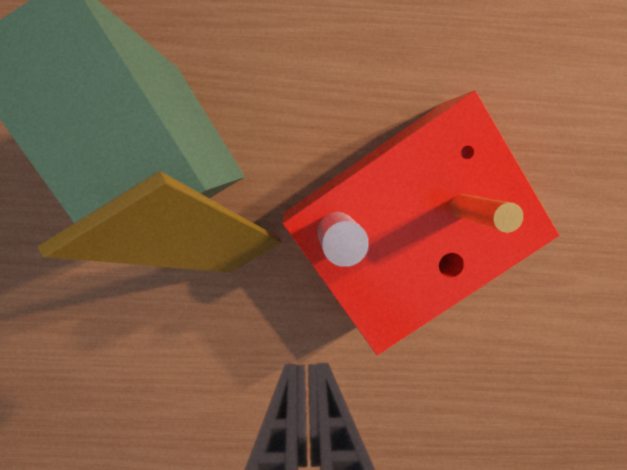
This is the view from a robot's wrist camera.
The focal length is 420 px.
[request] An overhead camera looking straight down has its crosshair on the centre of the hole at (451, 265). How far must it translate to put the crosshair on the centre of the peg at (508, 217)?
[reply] 41 millimetres
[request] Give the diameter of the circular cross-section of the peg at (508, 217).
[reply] 16 millimetres
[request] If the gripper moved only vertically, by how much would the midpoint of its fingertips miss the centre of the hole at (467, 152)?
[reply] 133 millimetres
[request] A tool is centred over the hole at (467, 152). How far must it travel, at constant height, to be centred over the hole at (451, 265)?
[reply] 77 millimetres
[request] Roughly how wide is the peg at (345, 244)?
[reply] 26 millimetres
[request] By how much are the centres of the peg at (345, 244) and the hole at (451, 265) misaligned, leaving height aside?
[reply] 83 millimetres
